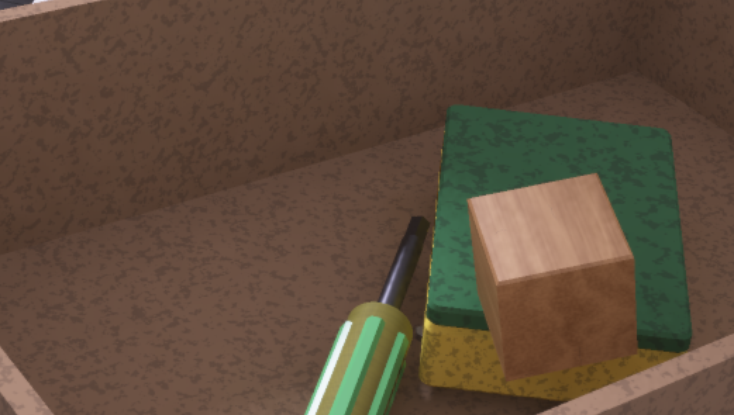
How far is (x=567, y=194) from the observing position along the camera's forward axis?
0.424 metres

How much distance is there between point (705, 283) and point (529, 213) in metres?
0.111

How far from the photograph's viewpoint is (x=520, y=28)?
571 mm

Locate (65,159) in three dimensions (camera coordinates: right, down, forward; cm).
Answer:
(-8.2, -1.3, 49.2)

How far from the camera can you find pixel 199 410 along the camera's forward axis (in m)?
0.449

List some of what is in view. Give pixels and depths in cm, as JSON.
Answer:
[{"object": "screwdriver", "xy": [361, 376], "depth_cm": 43.4}, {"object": "cube", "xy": [554, 276], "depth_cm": 40.5}]

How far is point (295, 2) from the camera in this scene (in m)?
0.511

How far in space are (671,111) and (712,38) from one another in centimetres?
2.9

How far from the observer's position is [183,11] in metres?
0.490

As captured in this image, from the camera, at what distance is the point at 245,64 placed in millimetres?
512

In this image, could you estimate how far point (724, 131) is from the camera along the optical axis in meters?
0.586

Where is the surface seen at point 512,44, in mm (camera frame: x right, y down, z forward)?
(46, -52, 572)

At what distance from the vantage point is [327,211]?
52.7cm

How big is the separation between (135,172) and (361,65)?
7.7cm
